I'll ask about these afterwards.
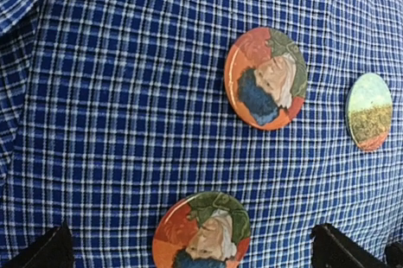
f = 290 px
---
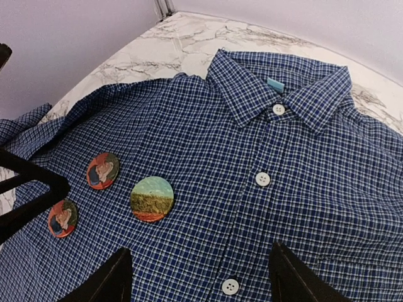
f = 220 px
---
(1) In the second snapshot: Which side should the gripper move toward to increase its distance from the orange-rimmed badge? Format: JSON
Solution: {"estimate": "right"}
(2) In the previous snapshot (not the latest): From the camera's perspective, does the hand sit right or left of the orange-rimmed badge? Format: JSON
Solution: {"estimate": "left"}
